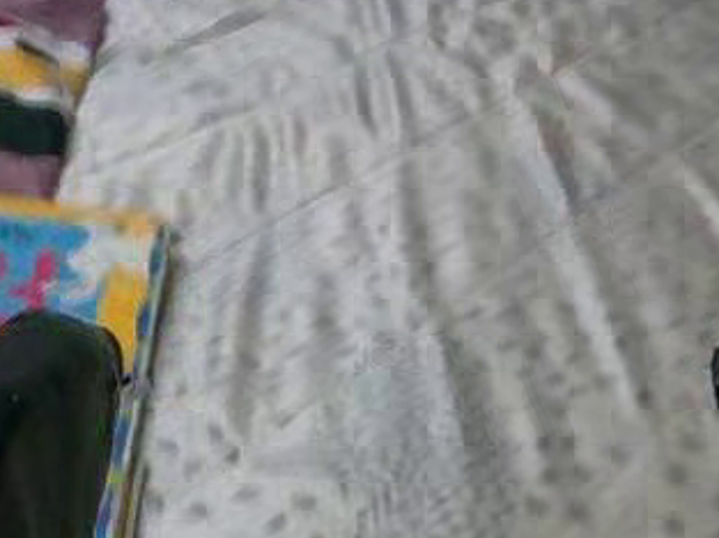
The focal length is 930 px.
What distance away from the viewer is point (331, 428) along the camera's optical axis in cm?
32.8

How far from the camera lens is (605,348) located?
1.202ft

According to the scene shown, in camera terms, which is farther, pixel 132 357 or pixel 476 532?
pixel 132 357

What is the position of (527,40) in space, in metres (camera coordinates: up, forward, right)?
(0.149, 0.617, 0.109)

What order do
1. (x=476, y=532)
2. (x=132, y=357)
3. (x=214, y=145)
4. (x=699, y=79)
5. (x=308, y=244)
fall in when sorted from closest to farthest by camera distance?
(x=476, y=532), (x=132, y=357), (x=308, y=244), (x=214, y=145), (x=699, y=79)

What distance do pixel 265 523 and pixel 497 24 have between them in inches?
17.26

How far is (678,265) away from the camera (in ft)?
1.362

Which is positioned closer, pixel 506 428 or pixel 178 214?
pixel 506 428

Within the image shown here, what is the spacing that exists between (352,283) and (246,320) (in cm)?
4.9

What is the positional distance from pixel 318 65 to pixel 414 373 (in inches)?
11.02

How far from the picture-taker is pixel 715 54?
1.995 ft

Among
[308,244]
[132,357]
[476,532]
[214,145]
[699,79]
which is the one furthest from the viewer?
[699,79]

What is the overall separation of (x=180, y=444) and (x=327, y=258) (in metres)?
0.122

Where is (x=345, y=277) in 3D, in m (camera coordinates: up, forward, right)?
(-0.004, 0.401, -0.006)

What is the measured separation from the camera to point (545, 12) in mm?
656

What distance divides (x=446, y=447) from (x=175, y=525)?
95 mm

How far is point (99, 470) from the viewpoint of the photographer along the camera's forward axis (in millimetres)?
97

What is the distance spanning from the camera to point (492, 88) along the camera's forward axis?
1.818 ft

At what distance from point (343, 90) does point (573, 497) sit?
310mm

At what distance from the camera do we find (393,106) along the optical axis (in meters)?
0.531

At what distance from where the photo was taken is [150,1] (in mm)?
651

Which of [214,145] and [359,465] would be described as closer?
[359,465]

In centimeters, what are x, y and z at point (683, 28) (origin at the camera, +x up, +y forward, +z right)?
(16.3, 64.2, 22.0)
